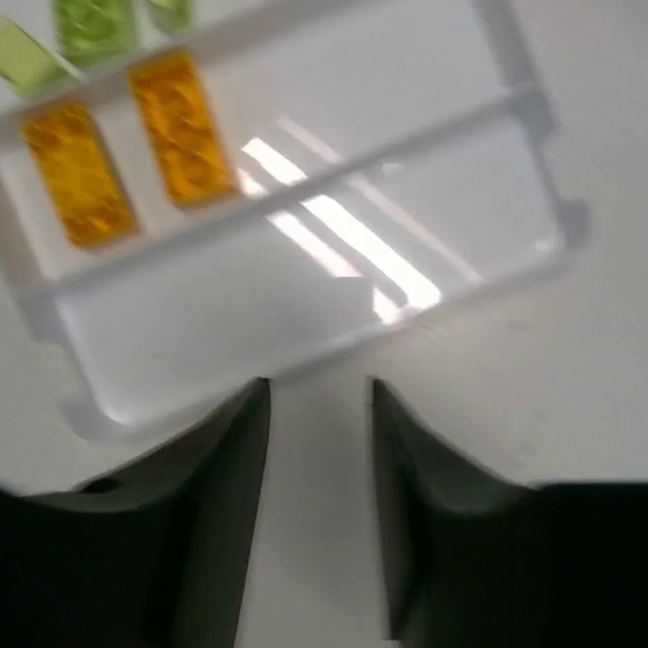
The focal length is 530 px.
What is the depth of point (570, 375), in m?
0.280
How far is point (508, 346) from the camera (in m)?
0.279
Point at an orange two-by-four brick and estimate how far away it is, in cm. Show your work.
Location: (93, 209)
Endpoints: (50, 111), (107, 240)
Size in the image = √((107 − 50)² + (240 − 111)²) = 141 px
True size ≈ 6.7 cm
Distance from the camera = focal length × true size / size in the image = 530 × 6.7 / 141 = 25.2 cm
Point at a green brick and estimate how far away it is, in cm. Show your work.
Location: (93, 27)
Endpoints: (58, 33), (134, 33)
Size in the image = 134 − 58 = 76 px
True size ≈ 3.4 cm
Distance from the camera = focal length × true size / size in the image = 530 × 3.4 / 76 = 23.7 cm
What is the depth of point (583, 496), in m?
0.033
